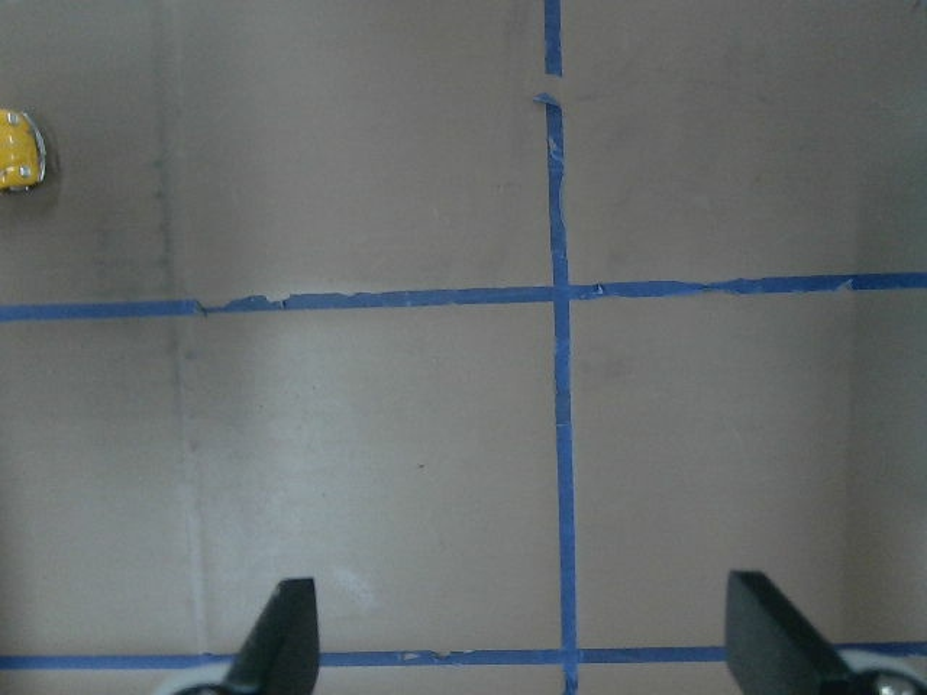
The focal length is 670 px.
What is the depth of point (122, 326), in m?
0.44
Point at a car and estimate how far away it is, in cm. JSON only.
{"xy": [21, 138], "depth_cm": 41.5}
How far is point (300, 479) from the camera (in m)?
0.44
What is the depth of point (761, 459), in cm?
43.0
